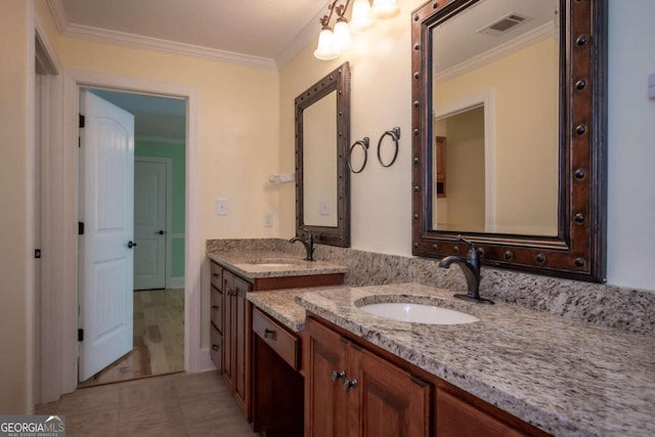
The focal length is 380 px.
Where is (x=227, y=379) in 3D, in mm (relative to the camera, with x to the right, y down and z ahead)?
(-580, 934, 2215)

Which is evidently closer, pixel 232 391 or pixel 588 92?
pixel 588 92

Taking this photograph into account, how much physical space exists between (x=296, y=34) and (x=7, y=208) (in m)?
1.87

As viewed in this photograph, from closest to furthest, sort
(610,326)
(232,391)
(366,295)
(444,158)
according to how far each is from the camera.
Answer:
(610,326)
(366,295)
(444,158)
(232,391)

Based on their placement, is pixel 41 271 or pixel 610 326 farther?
pixel 41 271

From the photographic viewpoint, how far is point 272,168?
9.77 ft

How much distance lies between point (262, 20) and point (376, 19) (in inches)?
35.4

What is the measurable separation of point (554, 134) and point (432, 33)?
669 millimetres

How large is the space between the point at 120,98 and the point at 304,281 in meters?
3.06

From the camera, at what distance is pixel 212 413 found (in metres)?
2.12

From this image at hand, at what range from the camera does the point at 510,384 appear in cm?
55

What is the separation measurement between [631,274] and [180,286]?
19.2 feet

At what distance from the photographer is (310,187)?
95.6 inches

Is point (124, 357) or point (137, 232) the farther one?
point (137, 232)

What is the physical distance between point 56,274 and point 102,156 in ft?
2.80

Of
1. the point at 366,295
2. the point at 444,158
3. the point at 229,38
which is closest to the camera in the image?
the point at 366,295

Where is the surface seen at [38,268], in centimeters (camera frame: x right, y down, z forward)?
(-169, 29, 223)

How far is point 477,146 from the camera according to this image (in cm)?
130

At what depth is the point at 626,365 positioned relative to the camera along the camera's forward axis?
2.06 ft

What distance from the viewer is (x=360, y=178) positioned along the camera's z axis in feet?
6.26

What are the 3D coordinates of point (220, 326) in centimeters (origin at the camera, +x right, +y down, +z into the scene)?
(-66, 67, 236)

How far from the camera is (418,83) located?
148 centimetres

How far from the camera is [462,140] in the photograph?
134cm
